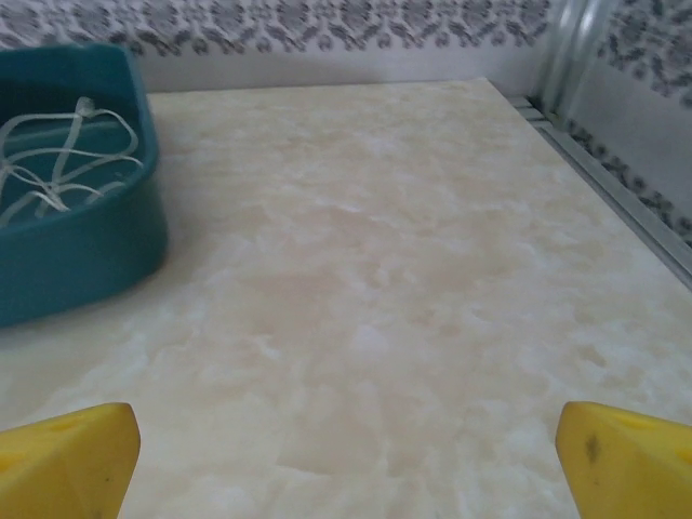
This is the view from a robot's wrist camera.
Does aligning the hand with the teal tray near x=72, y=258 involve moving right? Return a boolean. false
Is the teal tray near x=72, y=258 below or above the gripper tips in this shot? above
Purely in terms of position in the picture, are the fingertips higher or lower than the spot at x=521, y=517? higher
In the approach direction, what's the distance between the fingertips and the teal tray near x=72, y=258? 4.1in
